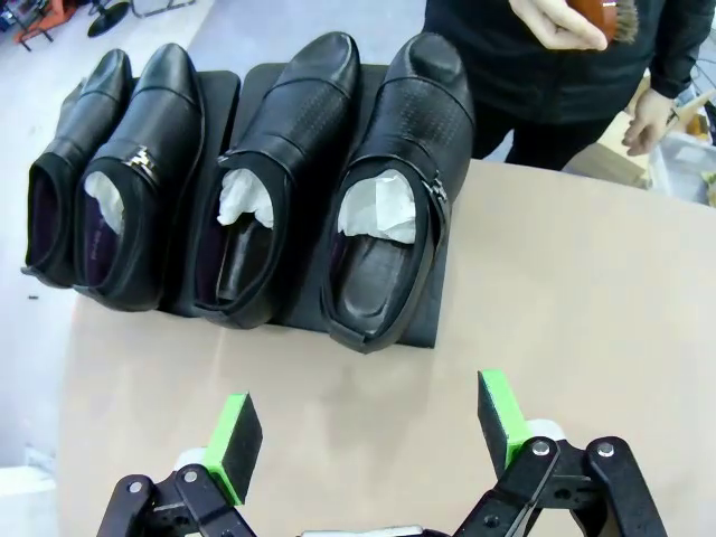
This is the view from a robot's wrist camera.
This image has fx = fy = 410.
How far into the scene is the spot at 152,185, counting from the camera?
30.2 cm

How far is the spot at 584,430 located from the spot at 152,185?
47.1 cm

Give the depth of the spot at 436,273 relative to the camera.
34.1 cm

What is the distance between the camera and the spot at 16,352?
144.0 cm

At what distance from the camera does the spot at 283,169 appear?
26.8 cm

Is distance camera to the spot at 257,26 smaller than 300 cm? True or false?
True

